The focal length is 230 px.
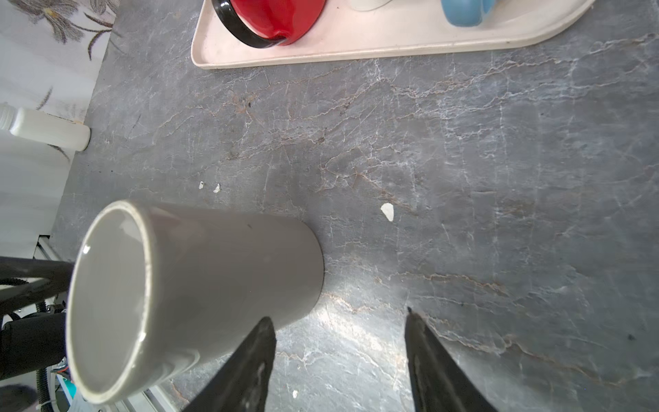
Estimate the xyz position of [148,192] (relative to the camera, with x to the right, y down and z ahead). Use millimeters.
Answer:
(-263, -7, 321)

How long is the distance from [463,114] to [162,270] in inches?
6.98

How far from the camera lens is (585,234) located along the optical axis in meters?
0.116

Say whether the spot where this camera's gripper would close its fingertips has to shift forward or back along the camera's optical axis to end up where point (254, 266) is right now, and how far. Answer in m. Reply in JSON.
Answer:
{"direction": "forward", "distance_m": 0.029}

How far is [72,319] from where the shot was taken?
0.356ft

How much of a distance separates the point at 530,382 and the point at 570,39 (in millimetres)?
175

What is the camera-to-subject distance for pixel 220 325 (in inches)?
4.18

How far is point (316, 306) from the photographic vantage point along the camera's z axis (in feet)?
0.584

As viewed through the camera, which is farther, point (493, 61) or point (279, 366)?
point (279, 366)

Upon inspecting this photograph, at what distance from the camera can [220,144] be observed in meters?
0.263

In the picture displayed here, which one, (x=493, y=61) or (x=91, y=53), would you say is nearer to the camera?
(x=493, y=61)

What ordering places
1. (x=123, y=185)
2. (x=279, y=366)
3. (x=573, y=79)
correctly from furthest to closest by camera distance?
1. (x=123, y=185)
2. (x=279, y=366)
3. (x=573, y=79)

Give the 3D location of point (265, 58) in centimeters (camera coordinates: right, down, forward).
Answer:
(-7.8, -13.9, 24.7)

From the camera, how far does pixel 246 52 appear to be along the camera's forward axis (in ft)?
0.861

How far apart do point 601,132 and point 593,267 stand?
6.5 cm

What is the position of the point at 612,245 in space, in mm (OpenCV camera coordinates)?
(131, 22, 111)

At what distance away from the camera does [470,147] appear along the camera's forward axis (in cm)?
14.6

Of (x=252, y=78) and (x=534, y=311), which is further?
(x=252, y=78)

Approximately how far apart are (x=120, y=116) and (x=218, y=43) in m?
0.262

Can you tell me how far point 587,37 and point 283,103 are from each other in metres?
0.215

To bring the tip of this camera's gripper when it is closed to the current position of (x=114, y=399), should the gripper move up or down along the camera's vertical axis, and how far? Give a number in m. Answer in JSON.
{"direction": "down", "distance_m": 0.018}

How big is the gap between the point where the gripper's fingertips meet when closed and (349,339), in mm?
80

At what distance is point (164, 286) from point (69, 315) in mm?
68

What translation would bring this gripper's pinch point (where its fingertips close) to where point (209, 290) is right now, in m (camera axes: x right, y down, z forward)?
(-0.055, -0.013, 0.007)

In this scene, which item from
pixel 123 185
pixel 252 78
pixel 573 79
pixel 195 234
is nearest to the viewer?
pixel 195 234

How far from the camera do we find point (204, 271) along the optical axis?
0.101 m

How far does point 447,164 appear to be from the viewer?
0.494 feet
